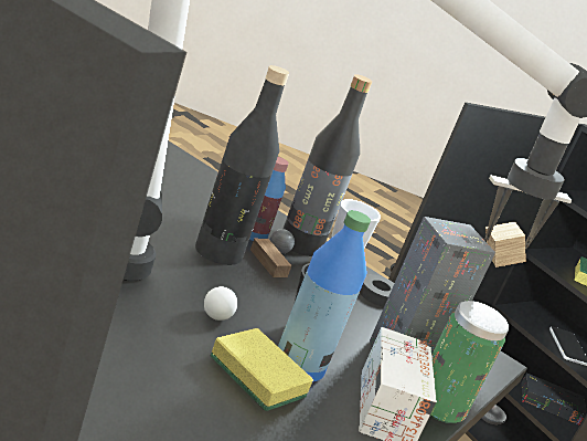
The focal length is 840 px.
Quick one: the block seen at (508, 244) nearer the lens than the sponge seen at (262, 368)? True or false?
false
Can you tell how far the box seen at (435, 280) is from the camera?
1083 mm.
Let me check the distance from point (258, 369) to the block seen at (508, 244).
About 434 mm apart.
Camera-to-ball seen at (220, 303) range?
Around 1097 mm.
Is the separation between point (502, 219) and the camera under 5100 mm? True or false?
true
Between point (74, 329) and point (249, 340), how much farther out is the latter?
Roughly 760 mm farther from the camera.
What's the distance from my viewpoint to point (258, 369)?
It's roughly 1002 mm from the lens.
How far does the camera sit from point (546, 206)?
1207 mm.
